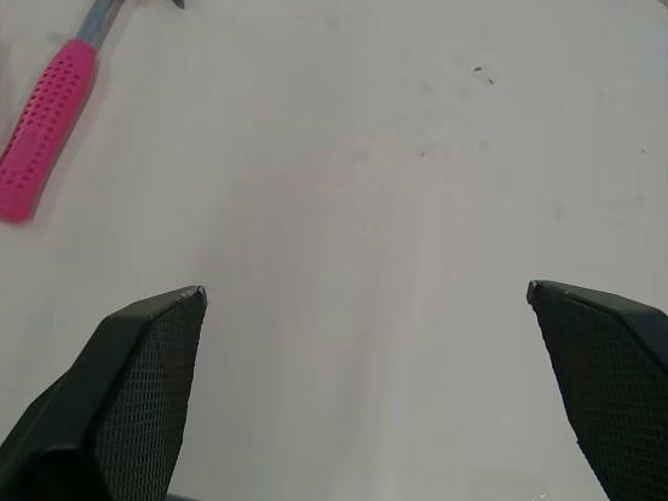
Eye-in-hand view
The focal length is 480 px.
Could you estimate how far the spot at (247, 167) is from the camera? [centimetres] The depth is 26.0 cm.
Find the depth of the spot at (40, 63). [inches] Around 10.0 in.
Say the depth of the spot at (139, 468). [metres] Somewhere near 0.066 m.
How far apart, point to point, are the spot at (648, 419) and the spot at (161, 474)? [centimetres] roughly 7.5 cm
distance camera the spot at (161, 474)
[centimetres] It's roughly 7.6 cm from the lens.
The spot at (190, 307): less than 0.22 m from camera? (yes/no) Yes
